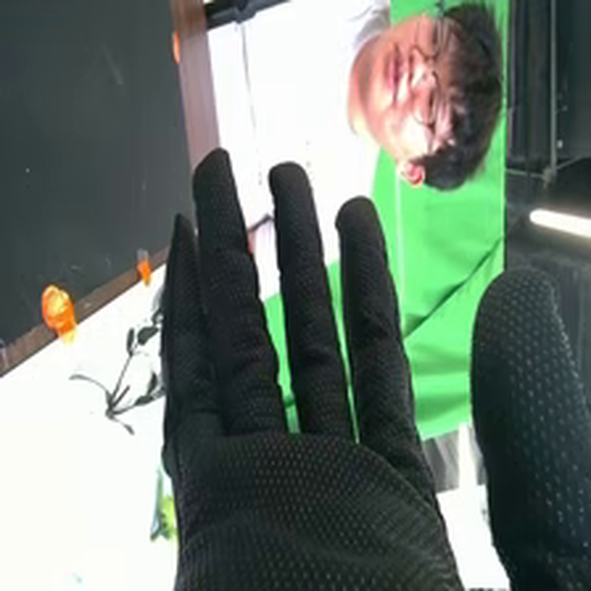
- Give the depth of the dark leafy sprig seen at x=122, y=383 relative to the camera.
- 21.2 centimetres
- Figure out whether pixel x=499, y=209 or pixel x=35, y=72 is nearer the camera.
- Pixel x=35, y=72
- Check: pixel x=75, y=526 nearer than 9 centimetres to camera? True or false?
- False
